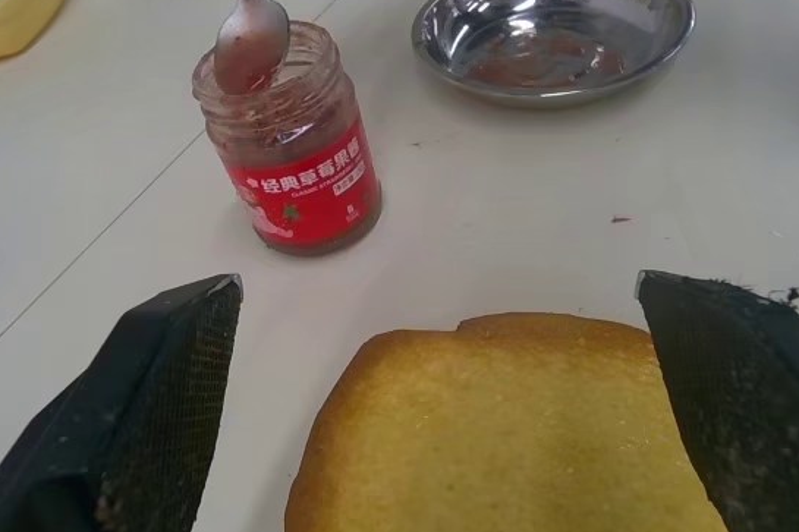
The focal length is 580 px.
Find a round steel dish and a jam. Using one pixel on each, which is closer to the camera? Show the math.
Round steel dish: pixel (554, 24), depth ≈ 32.8 cm
Jam: pixel (291, 141), depth ≈ 20.7 cm
Compare the depths: 20.7 < 32.8
Closer to the camera: jam
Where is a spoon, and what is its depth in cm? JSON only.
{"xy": [248, 9], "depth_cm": 19.6}
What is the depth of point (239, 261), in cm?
26.0
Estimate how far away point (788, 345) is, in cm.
6.7
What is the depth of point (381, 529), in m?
0.149
